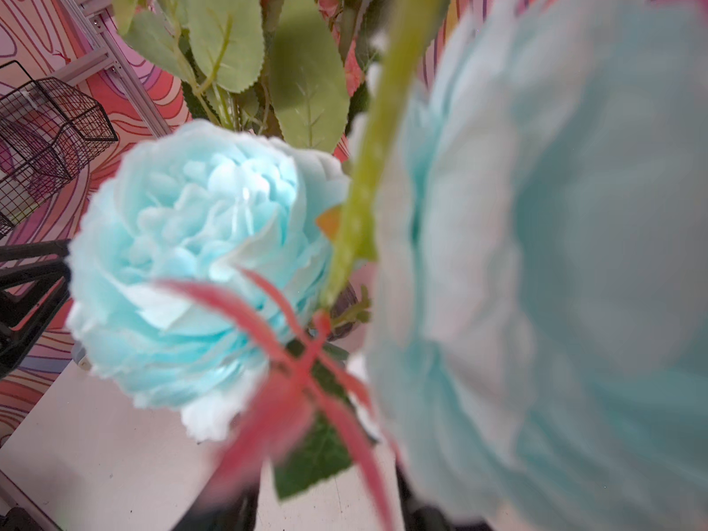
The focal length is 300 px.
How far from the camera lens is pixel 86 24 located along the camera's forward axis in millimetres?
588

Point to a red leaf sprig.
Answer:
[306,367]

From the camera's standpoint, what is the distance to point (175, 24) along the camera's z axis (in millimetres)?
118

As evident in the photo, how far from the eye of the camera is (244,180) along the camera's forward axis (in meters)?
0.082

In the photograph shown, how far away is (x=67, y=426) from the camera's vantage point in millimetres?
483

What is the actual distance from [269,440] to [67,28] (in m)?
0.924

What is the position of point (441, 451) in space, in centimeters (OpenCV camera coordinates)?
(1.7, 3.5, 6.3)

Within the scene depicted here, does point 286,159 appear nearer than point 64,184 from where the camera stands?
Yes

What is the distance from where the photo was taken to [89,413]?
1.609 ft

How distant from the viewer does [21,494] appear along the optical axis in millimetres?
423

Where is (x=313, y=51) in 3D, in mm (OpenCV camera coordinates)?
(-18, -88, 130)

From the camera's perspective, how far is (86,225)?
0.274 ft

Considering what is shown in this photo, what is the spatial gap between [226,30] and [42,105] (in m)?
0.737

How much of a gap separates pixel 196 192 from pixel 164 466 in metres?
0.501

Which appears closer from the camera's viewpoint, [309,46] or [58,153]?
[309,46]

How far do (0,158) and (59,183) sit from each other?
98mm

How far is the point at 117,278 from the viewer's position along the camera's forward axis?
0.077m

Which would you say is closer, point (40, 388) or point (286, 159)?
point (286, 159)
